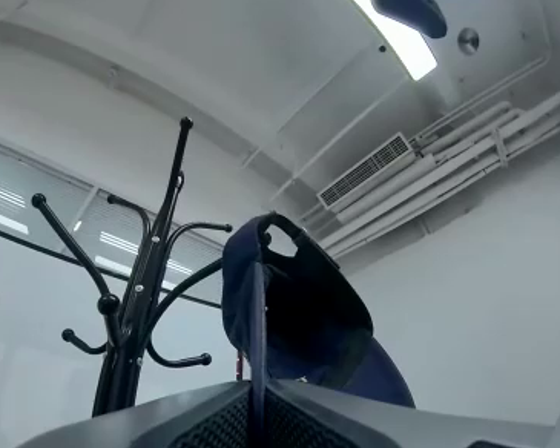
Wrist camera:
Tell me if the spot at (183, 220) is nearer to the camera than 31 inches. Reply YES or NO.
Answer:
NO
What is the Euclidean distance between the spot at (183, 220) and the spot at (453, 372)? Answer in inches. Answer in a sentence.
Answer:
The straight-line distance between the spot at (183, 220) and the spot at (453, 372) is 91.4 inches.
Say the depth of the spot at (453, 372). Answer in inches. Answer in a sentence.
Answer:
Measured from the camera, the spot at (453, 372) is 52.0 inches away.
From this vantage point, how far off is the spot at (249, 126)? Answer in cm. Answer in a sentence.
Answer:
In camera coordinates, the spot at (249, 126) has a depth of 208.1 centimeters.
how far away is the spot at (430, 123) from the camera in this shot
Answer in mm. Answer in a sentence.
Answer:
From the lens, the spot at (430, 123) is about 2054 millimeters away.
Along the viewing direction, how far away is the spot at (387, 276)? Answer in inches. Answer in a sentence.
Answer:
The spot at (387, 276) sits 86.6 inches from the camera.
